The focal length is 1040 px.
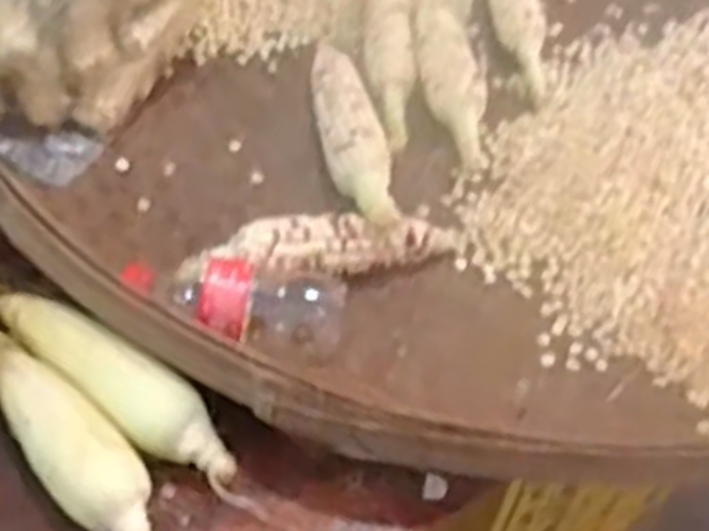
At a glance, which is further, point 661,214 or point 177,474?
point 661,214

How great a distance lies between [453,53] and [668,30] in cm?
25.2

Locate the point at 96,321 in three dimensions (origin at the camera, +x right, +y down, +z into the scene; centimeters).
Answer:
(-18.7, 4.0, 74.8)

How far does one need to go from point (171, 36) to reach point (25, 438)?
17.00 inches

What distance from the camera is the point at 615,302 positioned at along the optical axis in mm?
836

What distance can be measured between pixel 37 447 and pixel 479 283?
0.363 meters

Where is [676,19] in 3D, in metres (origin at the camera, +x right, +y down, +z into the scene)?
(0.322, -0.245, 1.058)

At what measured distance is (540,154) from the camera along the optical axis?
922 millimetres

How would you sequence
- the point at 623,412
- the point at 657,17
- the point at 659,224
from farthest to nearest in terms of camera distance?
1. the point at 657,17
2. the point at 659,224
3. the point at 623,412

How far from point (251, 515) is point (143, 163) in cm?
33.6

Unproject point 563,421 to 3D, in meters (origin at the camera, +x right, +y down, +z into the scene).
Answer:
(0.153, 0.114, 0.766)

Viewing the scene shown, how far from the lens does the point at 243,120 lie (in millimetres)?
941

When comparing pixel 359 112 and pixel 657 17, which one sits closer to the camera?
pixel 359 112

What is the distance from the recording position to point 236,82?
968 millimetres

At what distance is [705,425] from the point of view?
2.539 ft

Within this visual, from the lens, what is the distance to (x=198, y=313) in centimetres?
73.9

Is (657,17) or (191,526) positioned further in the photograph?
(657,17)

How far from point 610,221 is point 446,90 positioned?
0.179 m

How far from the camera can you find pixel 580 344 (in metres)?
0.813

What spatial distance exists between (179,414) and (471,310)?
0.254 meters

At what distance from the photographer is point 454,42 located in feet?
3.110

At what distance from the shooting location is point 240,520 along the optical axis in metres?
0.713

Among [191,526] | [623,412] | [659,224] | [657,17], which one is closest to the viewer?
[191,526]
